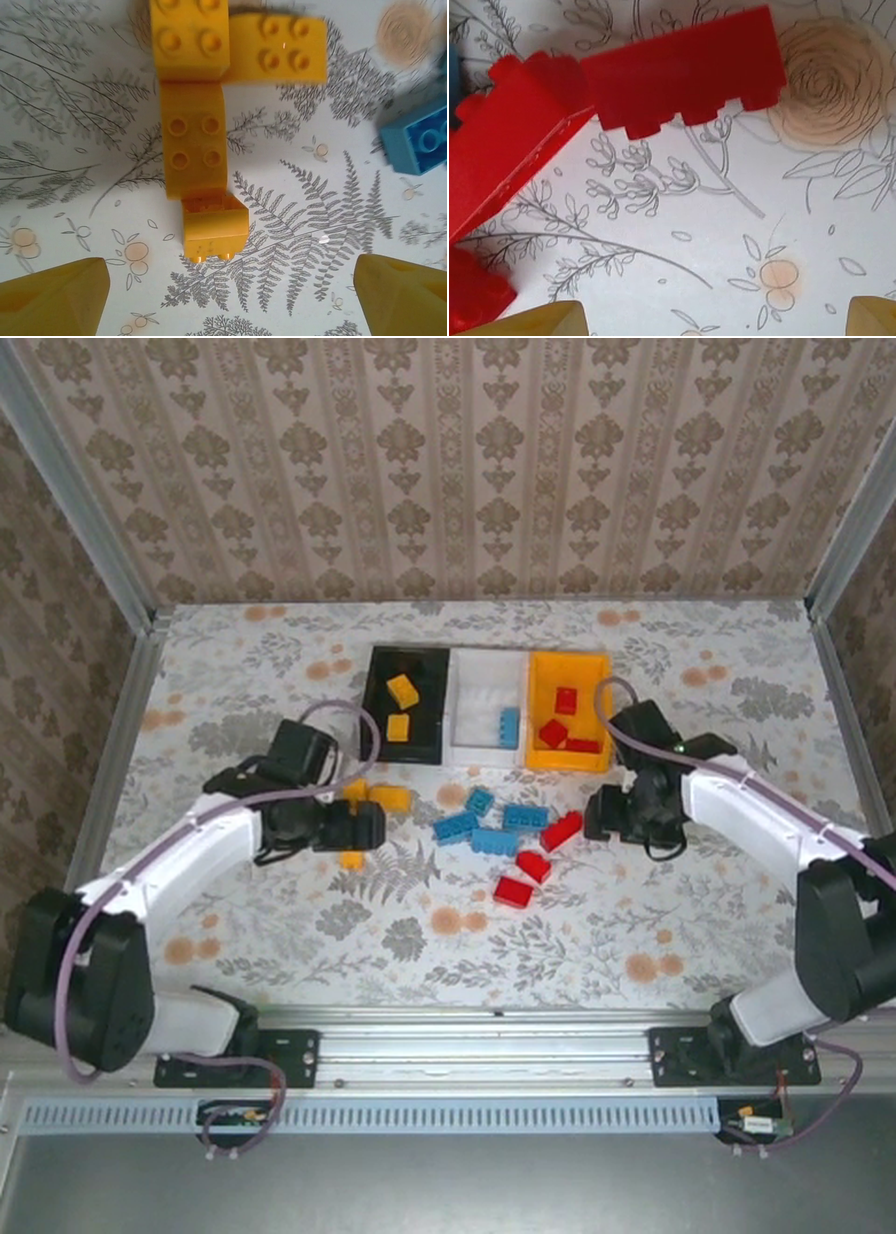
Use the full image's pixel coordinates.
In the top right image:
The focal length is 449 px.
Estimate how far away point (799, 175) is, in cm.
14.2
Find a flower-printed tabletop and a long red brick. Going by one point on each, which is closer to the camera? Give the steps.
Flower-printed tabletop: at (892, 160), depth ≈ 13.7 cm
Long red brick: at (685, 87), depth ≈ 10.8 cm
Comparison: 10.8 < 13.7
Answer: long red brick
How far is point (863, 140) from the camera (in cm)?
13.6
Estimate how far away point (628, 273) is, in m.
0.161
